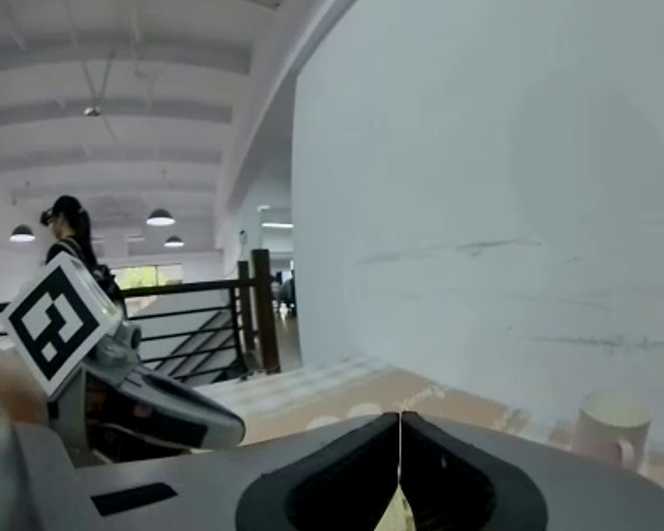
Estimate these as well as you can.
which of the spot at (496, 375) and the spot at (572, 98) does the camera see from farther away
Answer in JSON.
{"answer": "spot at (496, 375)"}

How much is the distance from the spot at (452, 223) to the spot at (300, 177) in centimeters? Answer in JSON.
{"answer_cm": 88.3}

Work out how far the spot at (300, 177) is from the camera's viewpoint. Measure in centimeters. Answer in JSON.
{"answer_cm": 118.1}

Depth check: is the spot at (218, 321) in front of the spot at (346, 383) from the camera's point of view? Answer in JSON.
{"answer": false}

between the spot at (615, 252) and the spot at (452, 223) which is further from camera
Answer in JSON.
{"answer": "spot at (452, 223)"}

